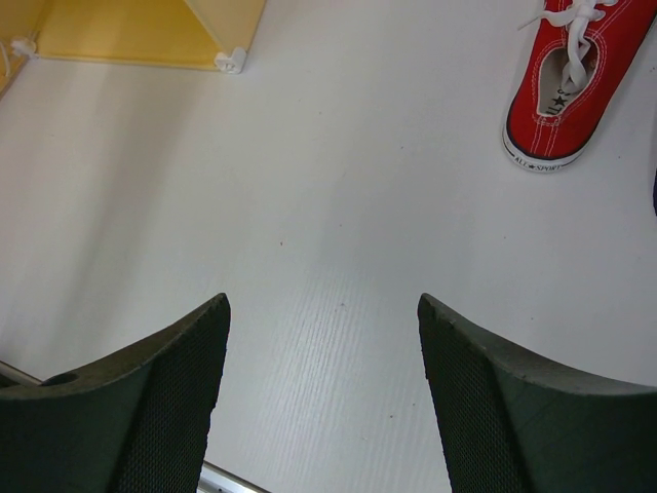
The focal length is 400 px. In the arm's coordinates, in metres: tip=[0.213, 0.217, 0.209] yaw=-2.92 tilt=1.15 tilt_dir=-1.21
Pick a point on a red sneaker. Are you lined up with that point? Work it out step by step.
Red sneaker: at (587, 43)
Spot straight below the gripper: (393, 332)
Gap right in the image ≈ 0.160 m
Gap up in the image ≈ 0.199 m
Image right, in the arm's axes = (cos(yaw), sin(yaw)) = (cos(-2.92), sin(-2.92)) = (-0.976, -0.220)
Image up, in the arm's axes = (-sin(yaw), cos(yaw)) = (0.220, -0.976)
Move = gap right × image right + gap up × image up = 0.160 × (-0.976, -0.220) + 0.199 × (0.220, -0.976) = (-0.112, -0.229) m
Target = tip + move = (0.213, 0.217) + (-0.112, -0.229) = (0.101, -0.012) m
Length of the move = √((-0.112)² + (-0.229)²) = 0.255 m
Lined up (within 0.02 m)? 0.255 ≥ 0.02, so no
